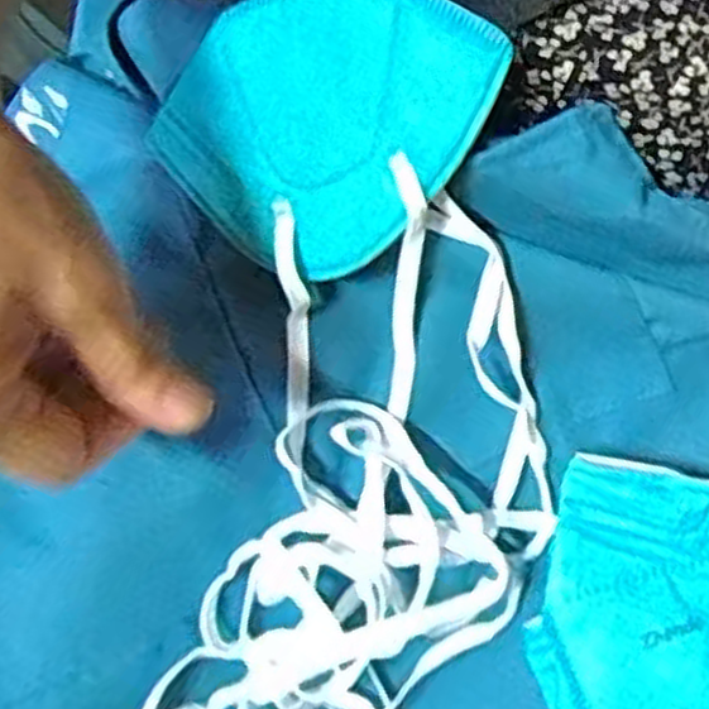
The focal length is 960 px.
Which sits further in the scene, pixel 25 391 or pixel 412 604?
pixel 412 604

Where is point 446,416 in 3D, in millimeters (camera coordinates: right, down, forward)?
(37, 23, 379)

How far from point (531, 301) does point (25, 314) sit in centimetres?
17.5

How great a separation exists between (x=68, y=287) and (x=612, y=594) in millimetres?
211

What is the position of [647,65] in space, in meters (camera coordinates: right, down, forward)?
(0.100, -0.099, 0.310)

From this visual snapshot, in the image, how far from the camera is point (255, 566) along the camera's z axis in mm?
379

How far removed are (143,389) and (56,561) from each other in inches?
4.59

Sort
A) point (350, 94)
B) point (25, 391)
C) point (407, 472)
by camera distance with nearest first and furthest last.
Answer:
1. point (25, 391)
2. point (350, 94)
3. point (407, 472)

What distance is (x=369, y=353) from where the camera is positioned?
373 millimetres

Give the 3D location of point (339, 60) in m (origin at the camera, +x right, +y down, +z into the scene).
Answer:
(-0.006, -0.105, 0.334)

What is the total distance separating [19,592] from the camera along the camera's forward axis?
0.40 metres

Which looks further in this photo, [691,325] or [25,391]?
[691,325]

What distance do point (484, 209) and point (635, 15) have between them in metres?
0.09

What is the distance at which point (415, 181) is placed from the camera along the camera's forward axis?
33.0 centimetres

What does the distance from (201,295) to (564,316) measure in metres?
0.14

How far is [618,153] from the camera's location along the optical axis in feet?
1.05

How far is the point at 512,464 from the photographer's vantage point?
37.9cm

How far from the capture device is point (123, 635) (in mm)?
388

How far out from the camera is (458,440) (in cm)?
38.0

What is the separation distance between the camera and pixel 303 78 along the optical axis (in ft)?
1.12

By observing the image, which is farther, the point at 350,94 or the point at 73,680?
the point at 73,680

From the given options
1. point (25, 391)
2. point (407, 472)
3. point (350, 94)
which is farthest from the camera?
point (407, 472)

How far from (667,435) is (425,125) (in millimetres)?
150
